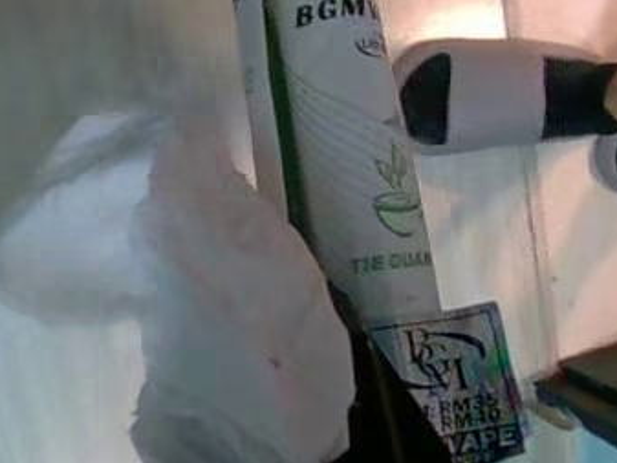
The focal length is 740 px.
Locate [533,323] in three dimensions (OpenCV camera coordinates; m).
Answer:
(0.236, 0.096, 0.830)

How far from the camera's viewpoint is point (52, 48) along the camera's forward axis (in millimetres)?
624

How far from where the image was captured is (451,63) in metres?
0.671

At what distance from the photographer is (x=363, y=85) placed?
0.127 metres

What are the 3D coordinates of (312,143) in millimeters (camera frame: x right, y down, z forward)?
(0, -14, 122)

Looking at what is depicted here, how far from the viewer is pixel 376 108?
4.94 inches

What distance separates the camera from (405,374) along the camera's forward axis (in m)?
0.106

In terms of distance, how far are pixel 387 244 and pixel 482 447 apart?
0.031 meters

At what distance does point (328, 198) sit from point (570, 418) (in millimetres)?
783

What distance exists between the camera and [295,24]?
13.2 centimetres

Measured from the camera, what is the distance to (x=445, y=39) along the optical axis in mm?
723

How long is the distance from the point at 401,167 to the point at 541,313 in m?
0.749

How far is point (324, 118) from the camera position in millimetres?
123

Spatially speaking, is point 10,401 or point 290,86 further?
point 10,401

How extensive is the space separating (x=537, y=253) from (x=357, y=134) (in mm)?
741

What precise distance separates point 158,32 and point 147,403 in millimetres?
632

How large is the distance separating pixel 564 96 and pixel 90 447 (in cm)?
53.3

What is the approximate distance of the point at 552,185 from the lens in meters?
0.823

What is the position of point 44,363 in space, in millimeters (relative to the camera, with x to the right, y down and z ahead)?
(-238, 120, 654)
